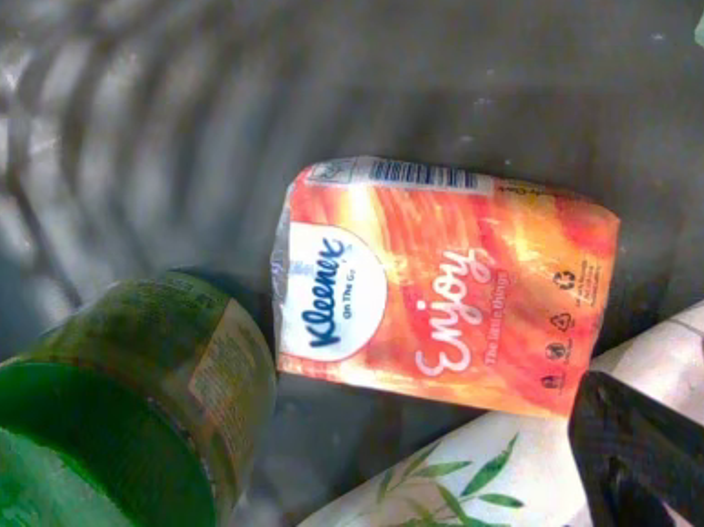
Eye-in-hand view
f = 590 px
In the approach direction, what's the distance between the fingertips and the orange packet? Give it in centimeters. 4.8
What lateral correction lines the TCP up with the orange packet? Give it in centimeters. Use signs: + is right. 3.8
